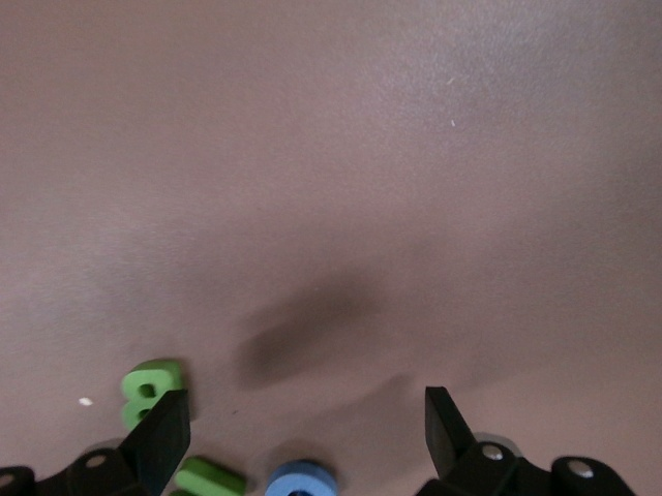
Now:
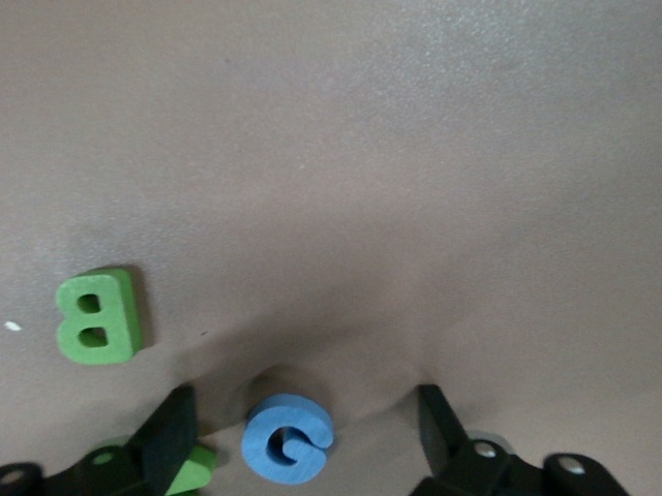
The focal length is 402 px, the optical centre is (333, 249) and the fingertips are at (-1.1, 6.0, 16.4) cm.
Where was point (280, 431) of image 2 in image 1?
[294, 492]
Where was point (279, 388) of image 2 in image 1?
[296, 455]
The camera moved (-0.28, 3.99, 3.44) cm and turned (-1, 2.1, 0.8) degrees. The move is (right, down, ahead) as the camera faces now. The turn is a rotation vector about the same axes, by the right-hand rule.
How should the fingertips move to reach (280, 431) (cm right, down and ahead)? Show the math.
Same point in image 1: (294, 492)
Lens distortion: small
Corrected for the turn = (294, 492) rotated by (1, -2.1, -0.8) degrees = (283, 484)
Shift in y = 484 - 431 = 53 px
Pixels from centre = 484 - 249 = 235 px
Depth = (focal length · move down - pixels from centre · move ahead) / shift = (402 · 3.99 - 235 · 3.44) / 53 = (1603.98 - 808.4) / 53 = 795.58 / 53 = 15.0 cm
Right of the camera = (x - centre x) · depth / focal length = (280 - 333) · 15.0 / 402 = -2.0 cm
Down from the camera = (y - centre y) · depth / focal length = (431 - 249) · 15.0 / 402 = 6.8 cm
From the fingertips = (right, down, depth) - fingertips = (-2.0, 6.8, 15.0) - (-1.1, 6.0, 16.4) = (-0.9, 0.8, -1.4) cm
Between the fingers? yes
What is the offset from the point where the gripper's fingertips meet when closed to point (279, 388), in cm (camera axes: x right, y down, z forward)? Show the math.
Same point in image 1: (296, 455)
Lens distortion: small
Corrected for the turn = (296, 455) rotated by (1, -2.1, -0.8) degrees = (284, 448)
Shift in y = 448 - 388 = 60 px
Pixels from centre = 448 - 249 = 199 px
Depth = (focal length · move down - pixels from centre · move ahead) / shift = (402 · 3.99 - 199 · 3.44) / 60 = (1603.98 - 684.56) / 60 = 919.42 / 60 = 15.3 cm
Right of the camera = (x - centre x) · depth / focal length = (279 - 333) · 15.3 / 402 = -2.1 cm
Down from the camera = (y - centre y) · depth / focal length = (388 - 249) · 15.3 / 402 = 5.3 cm
From the fingertips = (right, down, depth) - fingertips = (-2.1, 5.3, 15.3) - (-1.1, 6.0, 16.4) = (-1.0, -0.7, -1.1) cm
Between the fingers? yes
